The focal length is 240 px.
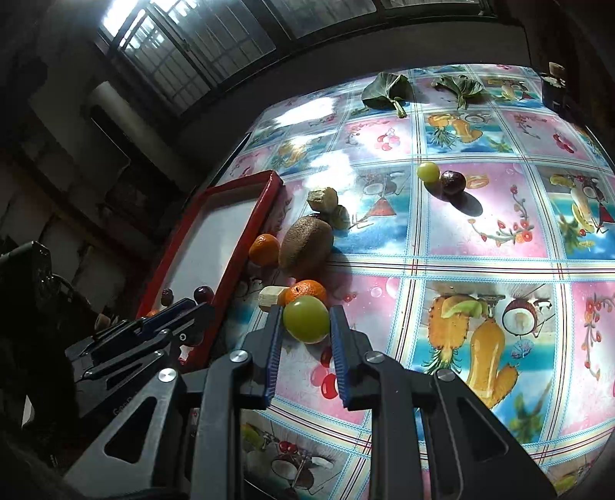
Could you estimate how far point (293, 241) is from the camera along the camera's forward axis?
0.217 m

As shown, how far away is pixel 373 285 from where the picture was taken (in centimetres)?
19.5

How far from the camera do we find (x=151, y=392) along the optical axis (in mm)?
53

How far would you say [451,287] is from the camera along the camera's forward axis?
159mm

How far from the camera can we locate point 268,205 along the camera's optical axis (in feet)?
1.036

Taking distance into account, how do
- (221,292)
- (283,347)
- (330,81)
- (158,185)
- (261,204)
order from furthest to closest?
1. (158,185)
2. (330,81)
3. (261,204)
4. (221,292)
5. (283,347)

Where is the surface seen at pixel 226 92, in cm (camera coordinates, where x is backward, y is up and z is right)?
(-122.5, 105.7, -51.0)

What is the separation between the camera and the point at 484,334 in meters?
0.127

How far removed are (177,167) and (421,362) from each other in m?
2.093

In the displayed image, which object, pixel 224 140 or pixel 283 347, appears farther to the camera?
pixel 224 140

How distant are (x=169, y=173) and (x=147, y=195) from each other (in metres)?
0.284

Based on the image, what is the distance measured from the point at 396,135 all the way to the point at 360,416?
337mm

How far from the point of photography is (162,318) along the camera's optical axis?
151mm

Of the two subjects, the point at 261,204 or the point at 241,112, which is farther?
the point at 241,112

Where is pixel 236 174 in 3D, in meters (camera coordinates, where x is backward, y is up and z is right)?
(-0.475, 0.171, -0.147)

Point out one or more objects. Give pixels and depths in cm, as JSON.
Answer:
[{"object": "green grape", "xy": [306, 318], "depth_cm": 10.9}]

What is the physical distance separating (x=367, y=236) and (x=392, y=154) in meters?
0.131

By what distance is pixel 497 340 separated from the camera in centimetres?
11.8
